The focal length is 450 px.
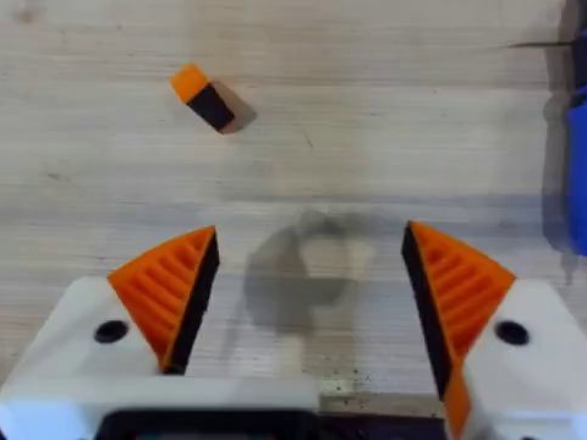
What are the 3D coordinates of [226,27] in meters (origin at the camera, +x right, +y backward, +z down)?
(-0.052, -0.346, -0.150)

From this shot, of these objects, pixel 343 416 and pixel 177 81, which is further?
pixel 343 416

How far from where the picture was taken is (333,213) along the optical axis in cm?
33.7

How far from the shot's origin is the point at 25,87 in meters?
0.355

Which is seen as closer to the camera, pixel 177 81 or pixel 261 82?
pixel 177 81

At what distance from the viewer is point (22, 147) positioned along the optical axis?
354 millimetres

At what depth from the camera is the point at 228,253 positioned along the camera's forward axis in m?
0.341

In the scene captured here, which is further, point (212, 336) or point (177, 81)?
point (212, 336)

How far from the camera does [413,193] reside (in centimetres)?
33.3

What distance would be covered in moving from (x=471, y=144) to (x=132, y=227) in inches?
10.41

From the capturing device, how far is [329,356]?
0.335 m

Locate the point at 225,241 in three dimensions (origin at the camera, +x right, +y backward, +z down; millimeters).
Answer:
(-52, -342, 16)

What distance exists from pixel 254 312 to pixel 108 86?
0.210m

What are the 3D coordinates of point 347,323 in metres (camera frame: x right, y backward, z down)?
(0.041, -0.335, 0.077)

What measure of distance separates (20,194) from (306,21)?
10.30 inches

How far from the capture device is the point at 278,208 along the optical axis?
1.114 feet

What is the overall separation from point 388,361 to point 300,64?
0.234 metres

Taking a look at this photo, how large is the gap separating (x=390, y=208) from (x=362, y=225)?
2.5 cm

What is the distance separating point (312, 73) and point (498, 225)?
0.589ft

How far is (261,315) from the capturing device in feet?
1.112

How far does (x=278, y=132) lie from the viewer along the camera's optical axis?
1.119 ft
